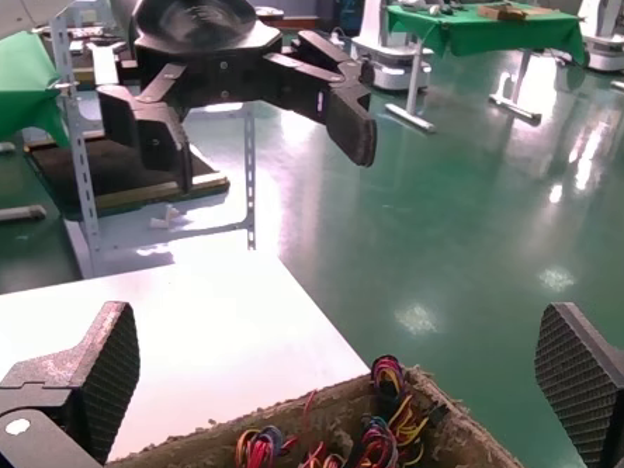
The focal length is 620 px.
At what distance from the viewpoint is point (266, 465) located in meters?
0.406

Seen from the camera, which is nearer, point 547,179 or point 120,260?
point 120,260

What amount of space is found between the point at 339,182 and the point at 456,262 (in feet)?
2.815

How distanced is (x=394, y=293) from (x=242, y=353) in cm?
141.5

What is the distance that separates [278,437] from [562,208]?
2.835 meters

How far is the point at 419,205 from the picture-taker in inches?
114.85

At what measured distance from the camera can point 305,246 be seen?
252.6 cm

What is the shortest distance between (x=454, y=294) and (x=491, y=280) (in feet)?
0.624

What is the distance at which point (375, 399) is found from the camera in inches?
18.78

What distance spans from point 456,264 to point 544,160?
1.358 metres

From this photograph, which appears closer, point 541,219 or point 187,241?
point 187,241

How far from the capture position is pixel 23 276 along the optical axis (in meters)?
2.095

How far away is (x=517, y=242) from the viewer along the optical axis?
264.8cm

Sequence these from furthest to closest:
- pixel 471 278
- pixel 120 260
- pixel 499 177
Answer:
pixel 499 177, pixel 471 278, pixel 120 260

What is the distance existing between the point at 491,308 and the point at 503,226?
67.0cm

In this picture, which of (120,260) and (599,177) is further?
(599,177)

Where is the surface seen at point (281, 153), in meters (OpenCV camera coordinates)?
(-0.168, -0.434, 3.410)

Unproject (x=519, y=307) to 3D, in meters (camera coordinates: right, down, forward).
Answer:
(0.749, 0.266, 2.221)

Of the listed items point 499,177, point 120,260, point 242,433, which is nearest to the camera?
point 242,433

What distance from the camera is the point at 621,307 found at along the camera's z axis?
2275 mm

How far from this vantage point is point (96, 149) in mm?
2116

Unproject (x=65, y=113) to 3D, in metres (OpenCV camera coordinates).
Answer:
(-0.576, -0.281, 1.439)

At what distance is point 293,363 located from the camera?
0.897 m
